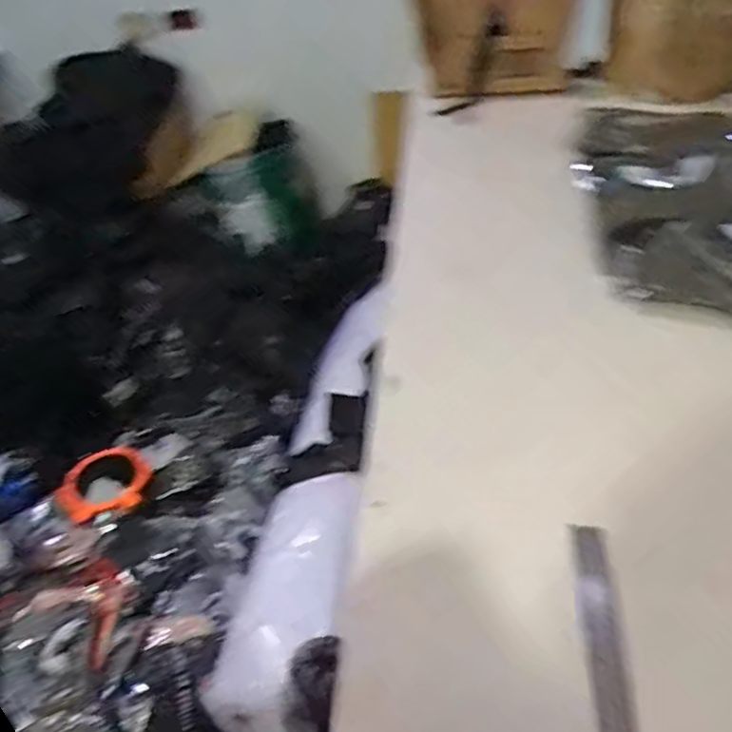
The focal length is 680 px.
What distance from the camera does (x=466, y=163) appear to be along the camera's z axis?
4.709ft

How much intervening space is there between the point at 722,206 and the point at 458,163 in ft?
2.16

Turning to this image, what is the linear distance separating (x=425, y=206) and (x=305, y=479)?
66.5 centimetres

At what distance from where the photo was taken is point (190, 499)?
165.3 centimetres

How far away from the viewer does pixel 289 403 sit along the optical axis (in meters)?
1.76

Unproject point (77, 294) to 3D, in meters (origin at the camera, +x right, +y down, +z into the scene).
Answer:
(-0.729, -0.181, 1.712)

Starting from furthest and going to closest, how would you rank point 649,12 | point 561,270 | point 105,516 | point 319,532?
point 105,516 > point 319,532 > point 649,12 > point 561,270

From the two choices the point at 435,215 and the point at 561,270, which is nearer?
the point at 561,270

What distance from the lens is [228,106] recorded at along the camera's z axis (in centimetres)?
214.9

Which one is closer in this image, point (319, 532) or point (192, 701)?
point (192, 701)

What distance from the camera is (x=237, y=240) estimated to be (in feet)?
6.81

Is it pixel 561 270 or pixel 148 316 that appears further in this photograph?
pixel 148 316

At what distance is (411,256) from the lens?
1652 millimetres

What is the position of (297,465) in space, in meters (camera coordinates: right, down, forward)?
(-0.159, 0.230, 1.567)

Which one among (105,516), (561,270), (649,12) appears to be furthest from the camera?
(105,516)

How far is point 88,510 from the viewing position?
1661 mm

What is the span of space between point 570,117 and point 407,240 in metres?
0.45

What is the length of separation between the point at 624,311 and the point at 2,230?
1796 mm

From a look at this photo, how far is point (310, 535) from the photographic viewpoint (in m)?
1.42

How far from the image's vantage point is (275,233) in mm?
2090

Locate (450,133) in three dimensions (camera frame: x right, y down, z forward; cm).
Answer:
(16.5, -45.7, 133.0)

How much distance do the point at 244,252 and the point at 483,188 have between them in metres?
0.92

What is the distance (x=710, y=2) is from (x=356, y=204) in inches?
44.80
